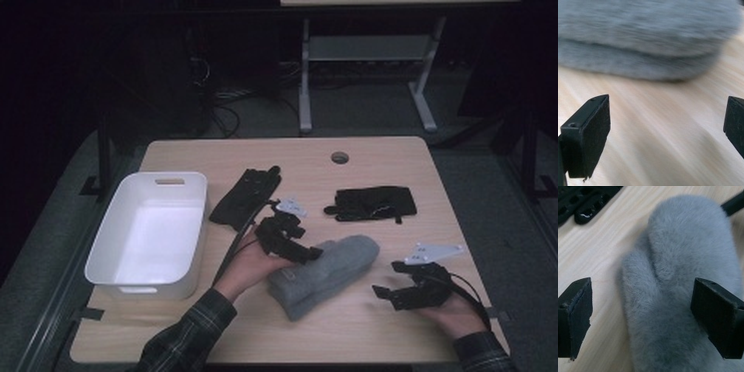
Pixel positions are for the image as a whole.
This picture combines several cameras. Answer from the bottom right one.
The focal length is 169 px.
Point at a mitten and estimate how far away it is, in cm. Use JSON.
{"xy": [684, 275], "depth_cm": 13.8}
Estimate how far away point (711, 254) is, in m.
0.141
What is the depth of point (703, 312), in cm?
9.1
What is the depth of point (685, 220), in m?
0.163
